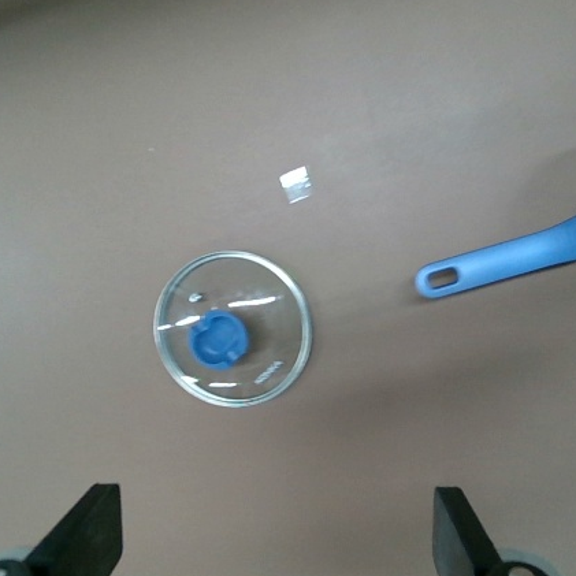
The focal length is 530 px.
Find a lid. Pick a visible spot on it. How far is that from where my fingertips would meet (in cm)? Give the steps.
Where the fingertips would meet: pixel (280, 496), depth ≈ 16.4 cm
Lid: pixel (233, 329), depth ≈ 53.2 cm
Ahead = object depth − fingertip depth = 53.2 − 16.4 = 36.8 cm
Right of the fingertips ≈ -7.0 cm
Down from the fingertips ≈ -2.9 cm
Total distance = √(ahead² + right² + down²) = √(36.8² + (-7.0)² + (-2.9)²) = 37.6 cm
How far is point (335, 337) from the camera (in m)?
0.561
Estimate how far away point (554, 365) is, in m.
0.535
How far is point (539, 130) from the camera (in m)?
0.507
